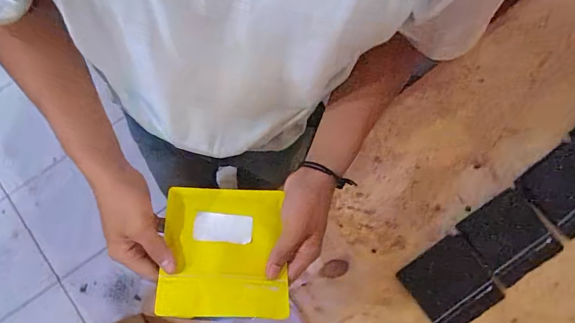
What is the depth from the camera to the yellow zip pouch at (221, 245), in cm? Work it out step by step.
Opposite edges: (156, 285), (289, 286)
Physical span parallel to the image plane ≈ 14.1 cm
Apparent span = sqrt((289 - 156)^2 + (286 - 285)^2) = 133 px
Focal length ≈ 380 px
Distance from the camera = focal length * physical span / apparent span = 380 * 14.1 / 133 = 40.3 cm
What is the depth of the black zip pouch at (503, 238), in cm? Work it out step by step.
Opposite edges: (485, 204), (534, 269)
Physical span parallel to the image plane ≈ 15.2 cm
Apparent span = sqrt((534 - 485)^2 + (269 - 204)^2) = 81 px
Distance from the camera = focal length * physical span / apparent span = 380 * 15.2 / 81 = 71.3 cm
